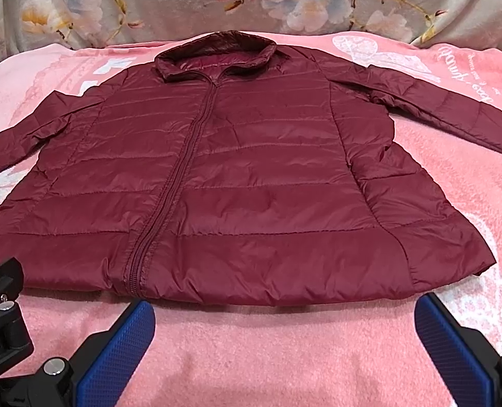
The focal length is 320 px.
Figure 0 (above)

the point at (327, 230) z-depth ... 24.0 centimetres.
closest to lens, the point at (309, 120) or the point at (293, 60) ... The point at (309, 120).
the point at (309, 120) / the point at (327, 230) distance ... 18.8 centimetres.
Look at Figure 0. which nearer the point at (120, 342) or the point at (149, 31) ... The point at (120, 342).
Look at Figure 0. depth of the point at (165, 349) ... 19.6 centimetres.
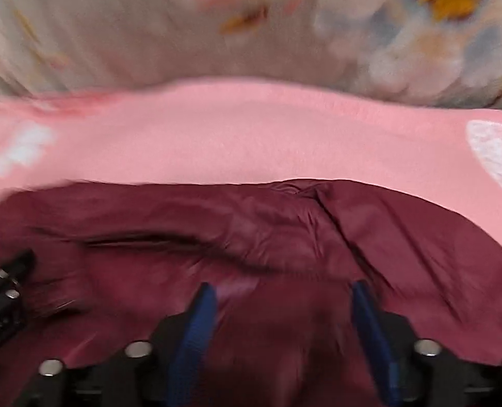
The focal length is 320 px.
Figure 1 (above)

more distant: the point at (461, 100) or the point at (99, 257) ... The point at (461, 100).
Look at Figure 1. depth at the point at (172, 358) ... 7.5 centimetres.
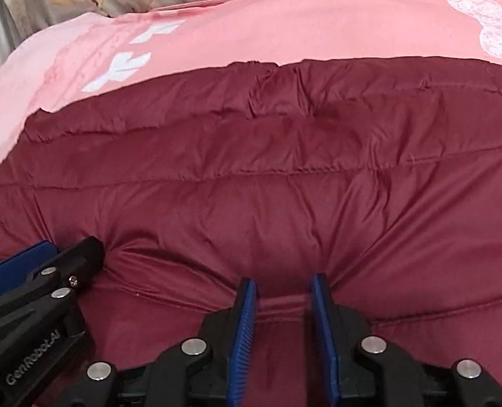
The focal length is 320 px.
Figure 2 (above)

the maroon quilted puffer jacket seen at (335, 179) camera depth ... 13.4 centimetres.
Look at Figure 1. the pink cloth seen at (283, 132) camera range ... 26.0 centimetres.
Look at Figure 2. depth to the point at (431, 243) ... 10.8 centimetres.
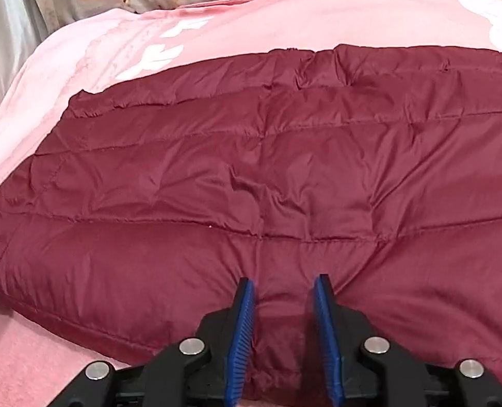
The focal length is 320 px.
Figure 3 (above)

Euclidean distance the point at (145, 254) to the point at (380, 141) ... 13.0 centimetres.
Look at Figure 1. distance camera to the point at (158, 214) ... 20.9 centimetres.
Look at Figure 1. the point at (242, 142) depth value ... 25.6 centimetres.
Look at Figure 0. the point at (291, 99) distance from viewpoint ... 44.3 centimetres.
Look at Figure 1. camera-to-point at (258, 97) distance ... 30.5 centimetres.
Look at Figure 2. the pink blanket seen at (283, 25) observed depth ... 39.3 centimetres.
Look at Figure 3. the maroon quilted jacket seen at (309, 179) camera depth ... 14.9 centimetres.
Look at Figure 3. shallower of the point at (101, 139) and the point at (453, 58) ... The point at (453, 58).
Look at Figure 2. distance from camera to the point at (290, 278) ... 12.4 centimetres.
